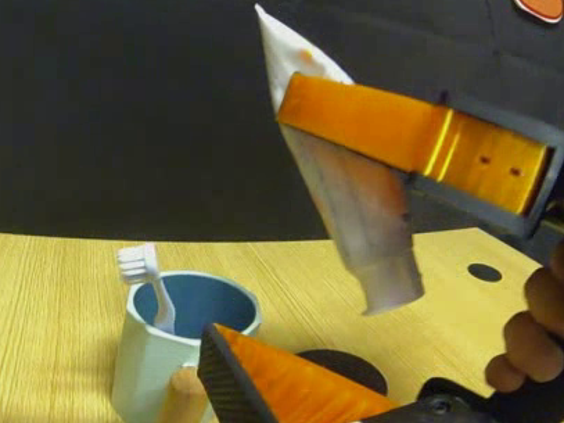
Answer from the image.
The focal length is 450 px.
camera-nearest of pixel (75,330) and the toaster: toaster not visible
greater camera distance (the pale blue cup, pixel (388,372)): pixel (388,372)
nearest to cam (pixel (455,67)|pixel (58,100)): pixel (58,100)
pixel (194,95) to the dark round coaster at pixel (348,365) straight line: 36 cm
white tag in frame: no
